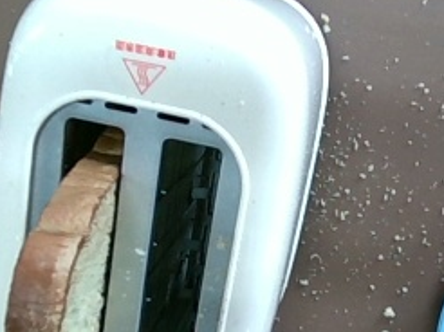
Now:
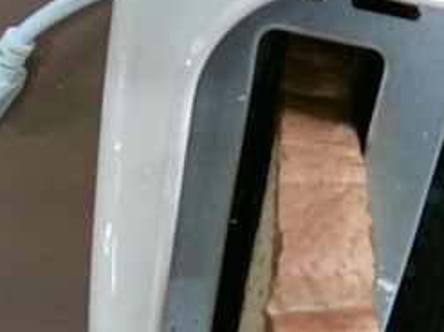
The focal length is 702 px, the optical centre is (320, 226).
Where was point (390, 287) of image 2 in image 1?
[142, 253]
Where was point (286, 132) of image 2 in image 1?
[76, 166]
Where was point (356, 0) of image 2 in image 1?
[107, 105]
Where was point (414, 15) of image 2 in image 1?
[134, 111]
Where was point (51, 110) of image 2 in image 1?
hidden
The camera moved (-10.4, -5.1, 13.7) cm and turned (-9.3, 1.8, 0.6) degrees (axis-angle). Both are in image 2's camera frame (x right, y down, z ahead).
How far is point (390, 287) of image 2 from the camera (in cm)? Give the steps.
Same point in image 1: (142, 253)
Lens distortion: small
Without the rotation = (142, 253) rotated by (9.3, -1.8, -0.6) degrees = (117, 140)
Shift in x = 117 - 390 = -273 px
Pixels from centre = 117 - 320 = -203 px
Depth = (focal length × move right - pixels from centre × move ahead) / shift = (702 × (-10.4) - (-203) × 13.7) / (-273) = (-7300.8 - (-2781.1)) / (-273) = -4519.7 / (-273) = 16.6 cm
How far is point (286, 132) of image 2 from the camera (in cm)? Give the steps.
Same point in image 1: (76, 166)
Lens distortion: small
Without the rotation = (76, 166) rotated by (9.3, -1.8, -0.6) degrees = (43, 50)
Shift in x = 43 - 286 = -243 px
Pixels from centre = 43 - 320 = -277 px
Depth = (focal length × move right - pixels from centre × move ahead) / shift = (702 × (-10.4) - (-277) × 13.7) / (-243) = (-7300.8 - (-3794.9)) / (-243) = -3505.9 / (-243) = 14.4 cm
